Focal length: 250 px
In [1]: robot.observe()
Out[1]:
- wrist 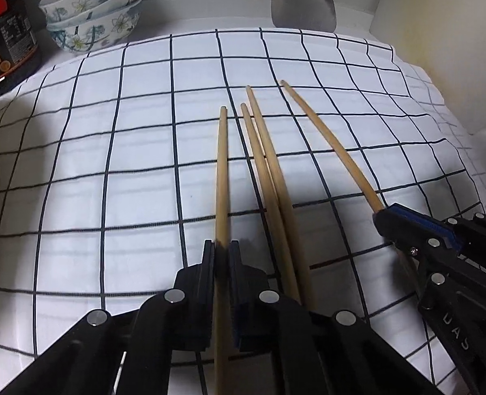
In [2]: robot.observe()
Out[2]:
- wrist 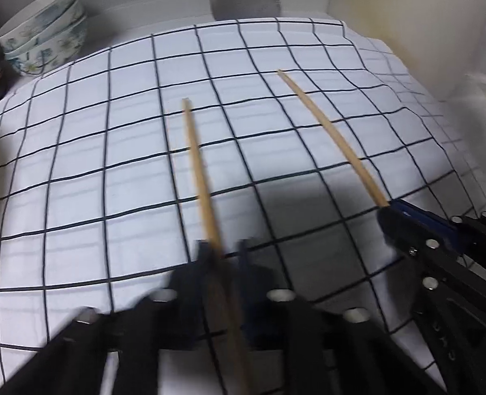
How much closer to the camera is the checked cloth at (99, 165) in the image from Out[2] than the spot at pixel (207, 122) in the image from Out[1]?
24 millimetres
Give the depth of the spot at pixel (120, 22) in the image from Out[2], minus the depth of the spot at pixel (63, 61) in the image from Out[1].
46 millimetres
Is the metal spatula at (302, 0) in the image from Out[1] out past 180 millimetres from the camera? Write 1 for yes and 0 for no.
1
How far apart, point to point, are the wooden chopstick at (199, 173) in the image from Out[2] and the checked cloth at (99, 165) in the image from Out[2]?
74 millimetres
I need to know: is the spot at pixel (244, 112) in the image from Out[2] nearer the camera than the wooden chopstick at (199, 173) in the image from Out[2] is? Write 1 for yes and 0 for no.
0
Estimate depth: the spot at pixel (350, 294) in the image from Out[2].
124 millimetres
